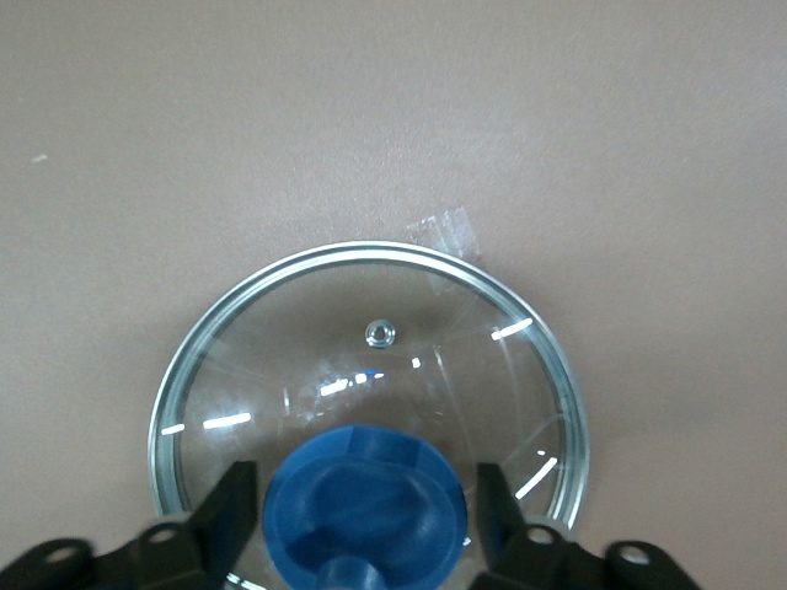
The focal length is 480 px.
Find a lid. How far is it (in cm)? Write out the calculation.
Position in the image: (397, 337)
Edges: (178, 350), (587, 457)
Span in pixels = sqrt((587 - 178)**2 + (457 - 350)**2) = 423 px
Real span ~ 16.5 cm
Distance from the camera = focal length * real span / span in pixels = 480 * 16.5 / 423 = 18.7 cm
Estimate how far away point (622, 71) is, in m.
0.183
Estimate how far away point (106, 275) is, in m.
0.180
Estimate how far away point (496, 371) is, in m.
0.188
